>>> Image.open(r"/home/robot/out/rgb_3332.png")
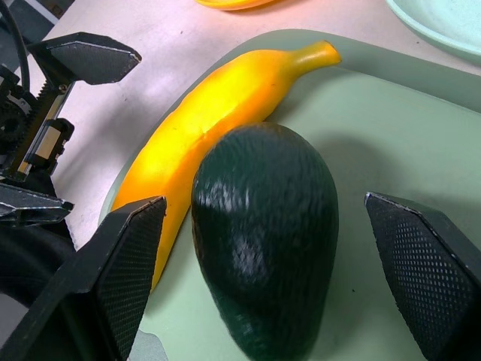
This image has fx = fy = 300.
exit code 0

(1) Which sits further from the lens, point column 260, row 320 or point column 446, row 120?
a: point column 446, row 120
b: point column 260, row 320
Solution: a
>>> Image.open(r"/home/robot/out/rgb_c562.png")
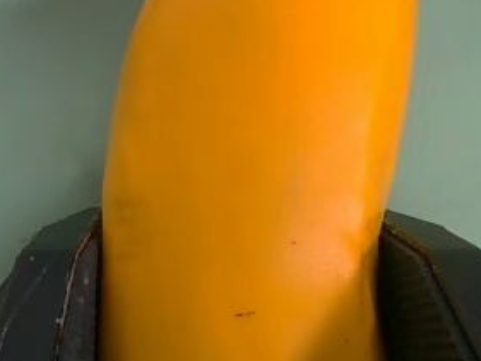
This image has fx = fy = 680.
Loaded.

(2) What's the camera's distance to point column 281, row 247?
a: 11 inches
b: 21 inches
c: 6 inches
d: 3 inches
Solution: d
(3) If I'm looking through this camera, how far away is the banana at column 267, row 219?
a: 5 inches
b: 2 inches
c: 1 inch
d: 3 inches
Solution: d
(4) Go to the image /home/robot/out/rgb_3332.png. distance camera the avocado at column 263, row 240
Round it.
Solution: 3 inches
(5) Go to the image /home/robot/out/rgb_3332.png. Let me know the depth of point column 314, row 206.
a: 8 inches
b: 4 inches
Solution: b
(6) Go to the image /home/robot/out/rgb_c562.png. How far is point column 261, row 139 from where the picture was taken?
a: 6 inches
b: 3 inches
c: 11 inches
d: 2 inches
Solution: b
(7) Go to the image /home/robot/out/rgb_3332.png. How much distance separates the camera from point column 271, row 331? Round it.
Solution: 3 inches
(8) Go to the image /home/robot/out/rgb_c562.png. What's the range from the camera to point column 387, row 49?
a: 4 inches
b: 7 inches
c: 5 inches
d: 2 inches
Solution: a
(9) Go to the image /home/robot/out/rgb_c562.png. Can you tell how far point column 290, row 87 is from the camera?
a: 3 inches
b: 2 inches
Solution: a
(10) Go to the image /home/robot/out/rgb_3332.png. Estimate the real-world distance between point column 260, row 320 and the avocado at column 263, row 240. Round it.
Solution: 1 inch
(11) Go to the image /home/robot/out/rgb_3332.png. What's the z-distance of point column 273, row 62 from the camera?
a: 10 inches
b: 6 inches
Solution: b
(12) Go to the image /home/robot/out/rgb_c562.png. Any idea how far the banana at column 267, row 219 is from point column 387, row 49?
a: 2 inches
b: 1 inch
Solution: b
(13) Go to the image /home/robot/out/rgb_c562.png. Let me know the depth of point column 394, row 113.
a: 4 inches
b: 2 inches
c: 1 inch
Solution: a
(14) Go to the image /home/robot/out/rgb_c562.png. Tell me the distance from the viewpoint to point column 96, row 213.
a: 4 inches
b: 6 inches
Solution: a
